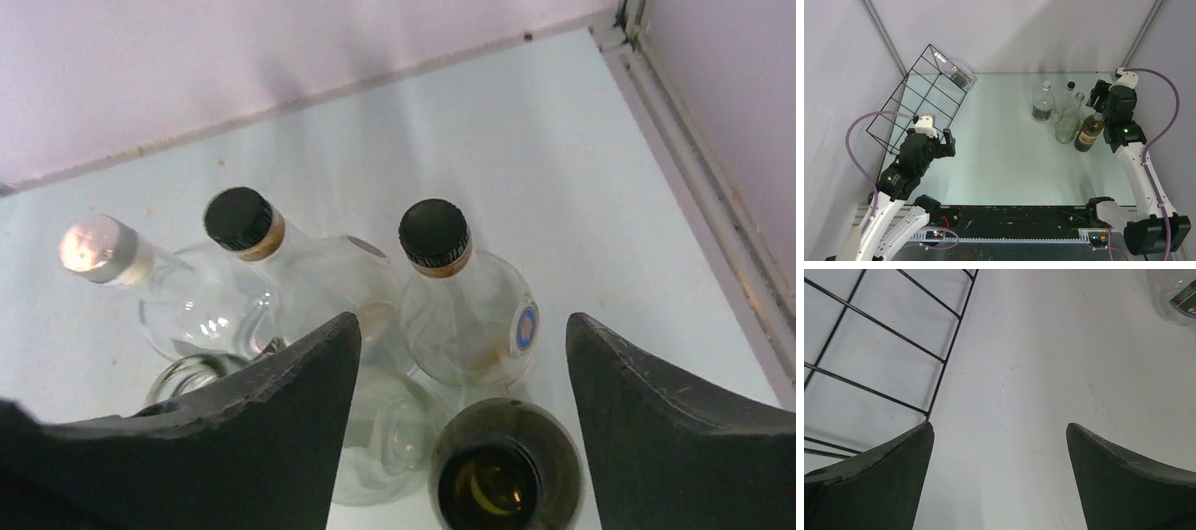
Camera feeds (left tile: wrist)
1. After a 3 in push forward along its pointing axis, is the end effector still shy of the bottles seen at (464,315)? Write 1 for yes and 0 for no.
0
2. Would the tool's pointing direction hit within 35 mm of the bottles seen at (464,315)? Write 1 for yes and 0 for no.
0
